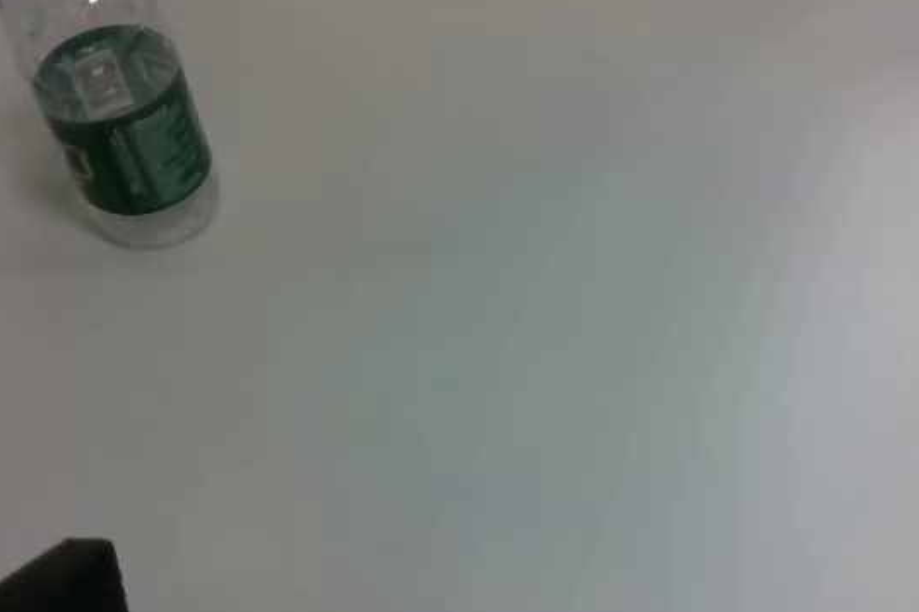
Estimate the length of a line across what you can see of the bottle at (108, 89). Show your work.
True span: about 5.0 cm
Edges: (44, 114), (178, 63)
Apparent span = sqrt((178 - 44)^2 + (114 - 63)^2) = 143 px
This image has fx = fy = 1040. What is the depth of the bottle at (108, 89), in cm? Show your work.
Distance = focal length * true span / apparent span = 1040 * 5.0 / 143 = 36.4 cm
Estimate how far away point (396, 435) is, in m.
0.398
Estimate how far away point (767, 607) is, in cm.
36.5
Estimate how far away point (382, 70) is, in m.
0.537
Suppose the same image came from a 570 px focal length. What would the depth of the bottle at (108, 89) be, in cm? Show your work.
Distance = focal length * true span / apparent span = 570 * 5.0 / 143 = 19.9 cm
